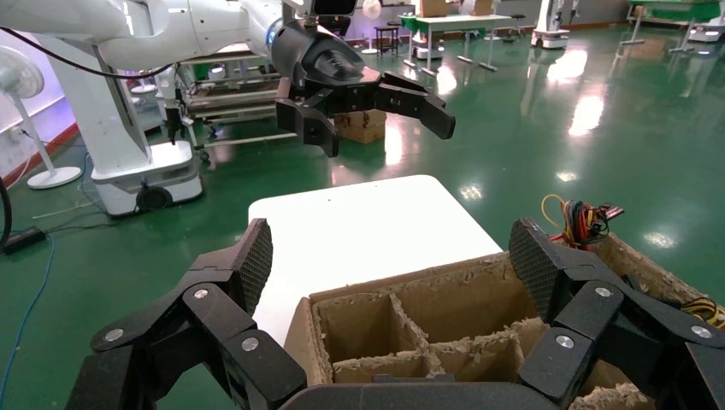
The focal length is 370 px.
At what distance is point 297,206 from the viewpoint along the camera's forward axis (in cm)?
108.2

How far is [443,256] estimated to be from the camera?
2.926 feet

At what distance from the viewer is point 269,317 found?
748 mm

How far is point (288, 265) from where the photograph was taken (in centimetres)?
87.7

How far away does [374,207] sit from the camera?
1069 millimetres

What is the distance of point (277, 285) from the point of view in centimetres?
82.0

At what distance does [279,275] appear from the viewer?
2.779 ft

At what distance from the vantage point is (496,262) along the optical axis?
453 mm

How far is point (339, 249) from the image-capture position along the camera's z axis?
91.8cm
